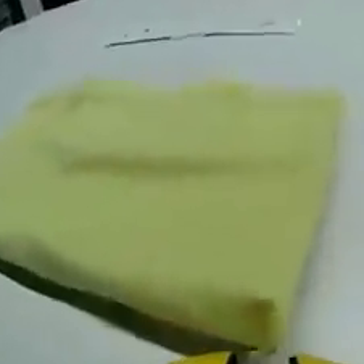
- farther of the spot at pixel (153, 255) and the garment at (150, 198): the garment at (150, 198)
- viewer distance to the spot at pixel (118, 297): 16 cm
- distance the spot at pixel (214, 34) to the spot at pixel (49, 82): 25 cm
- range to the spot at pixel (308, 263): 15 cm
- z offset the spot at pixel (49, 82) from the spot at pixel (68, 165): 20 cm
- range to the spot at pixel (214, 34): 43 cm
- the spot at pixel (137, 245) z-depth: 18 cm
